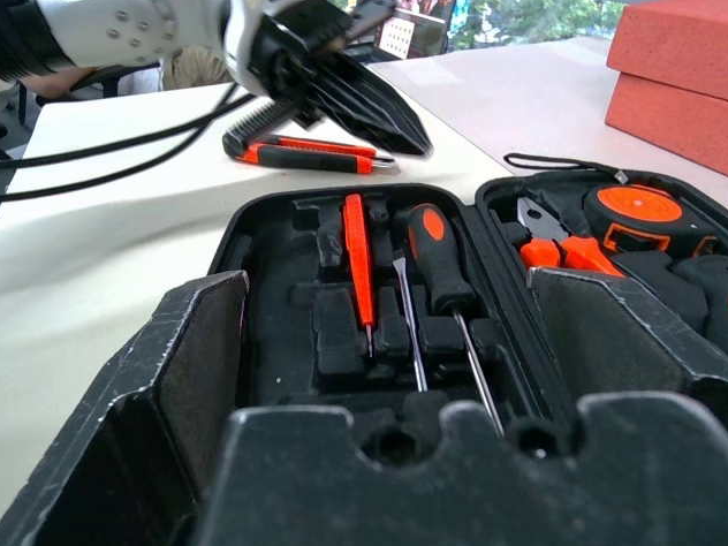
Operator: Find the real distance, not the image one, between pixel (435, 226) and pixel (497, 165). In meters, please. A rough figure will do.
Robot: 0.16 meters
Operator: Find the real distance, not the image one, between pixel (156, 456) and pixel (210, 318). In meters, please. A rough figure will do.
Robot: 0.02 meters
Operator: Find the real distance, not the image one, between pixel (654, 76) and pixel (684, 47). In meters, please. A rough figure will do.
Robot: 0.03 meters
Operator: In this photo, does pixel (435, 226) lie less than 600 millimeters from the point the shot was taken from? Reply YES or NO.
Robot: YES
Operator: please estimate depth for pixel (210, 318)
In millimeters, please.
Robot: 76 millimeters
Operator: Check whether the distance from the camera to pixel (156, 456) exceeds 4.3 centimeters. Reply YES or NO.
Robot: YES
